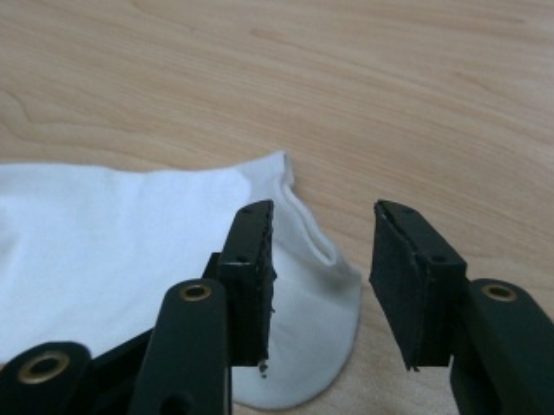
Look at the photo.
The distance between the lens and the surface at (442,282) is 0.070 m.
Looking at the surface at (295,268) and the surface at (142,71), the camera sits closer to the surface at (295,268).
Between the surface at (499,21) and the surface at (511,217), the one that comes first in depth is the surface at (511,217).
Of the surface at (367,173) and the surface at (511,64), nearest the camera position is the surface at (367,173).
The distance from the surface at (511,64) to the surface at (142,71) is 0.189 m.
